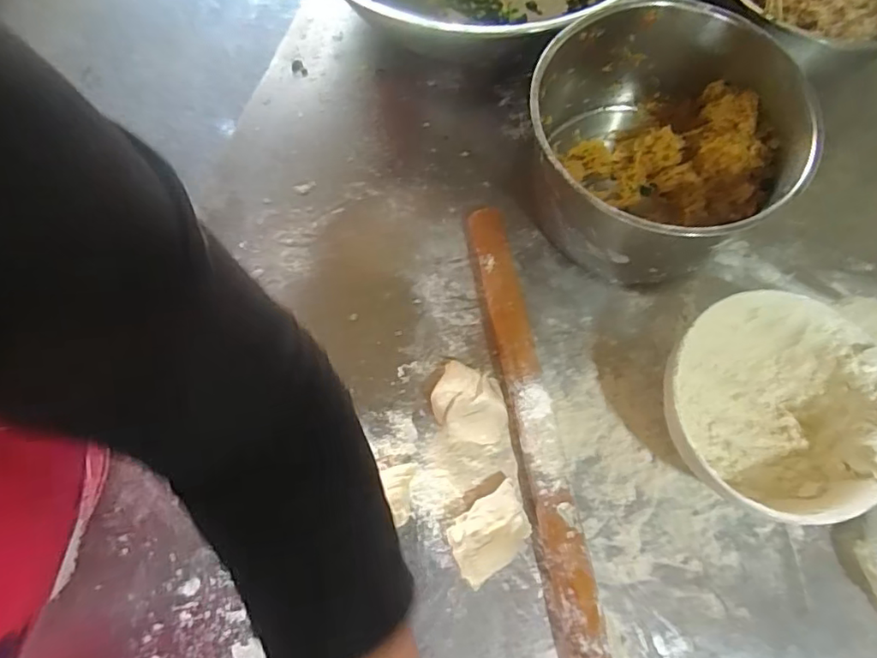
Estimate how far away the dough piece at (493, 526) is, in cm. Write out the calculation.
Endpoints: (454, 561), (523, 507)
Actual span ~ 6.3 cm
Span in the image = sqrt((523 - 454)**2 + (561 - 507)**2) = 88 px
Focal length ~ 570 px
Distance = focal length * actual span / span in the image = 570 * 6.3 / 88 = 40.8 cm
